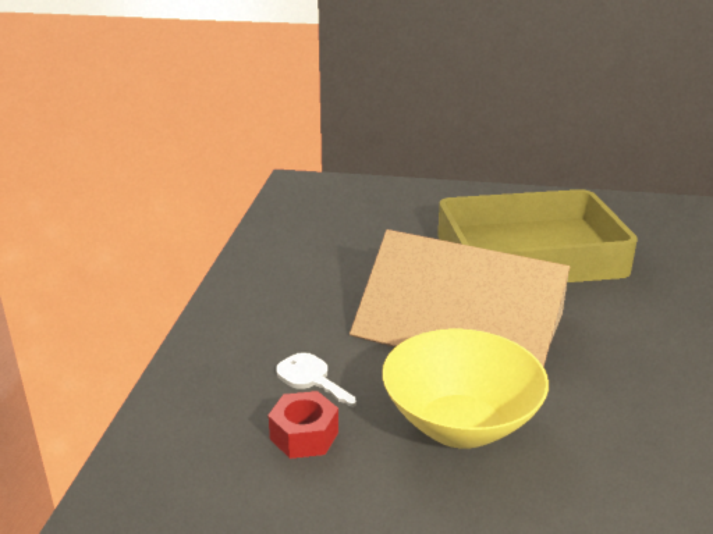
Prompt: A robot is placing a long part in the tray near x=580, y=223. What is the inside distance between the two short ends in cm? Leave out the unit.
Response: 11.7

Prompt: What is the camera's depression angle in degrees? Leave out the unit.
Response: 30

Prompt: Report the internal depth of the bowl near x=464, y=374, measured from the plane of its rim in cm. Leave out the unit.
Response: 3.1

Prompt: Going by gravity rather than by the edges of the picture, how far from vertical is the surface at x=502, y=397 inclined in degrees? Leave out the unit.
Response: 41

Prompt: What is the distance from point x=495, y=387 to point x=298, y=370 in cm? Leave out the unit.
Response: 11.5

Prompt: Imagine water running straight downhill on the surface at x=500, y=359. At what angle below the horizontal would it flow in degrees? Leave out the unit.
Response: 58

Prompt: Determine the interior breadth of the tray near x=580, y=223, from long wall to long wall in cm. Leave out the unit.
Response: 8.4

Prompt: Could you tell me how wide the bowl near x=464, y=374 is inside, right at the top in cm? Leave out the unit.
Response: 8.4

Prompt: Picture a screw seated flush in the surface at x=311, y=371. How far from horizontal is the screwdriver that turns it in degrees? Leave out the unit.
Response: 89

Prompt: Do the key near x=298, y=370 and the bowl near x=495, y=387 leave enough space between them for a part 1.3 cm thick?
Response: Yes.

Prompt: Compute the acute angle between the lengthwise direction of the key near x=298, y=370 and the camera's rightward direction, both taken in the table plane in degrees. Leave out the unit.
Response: 45

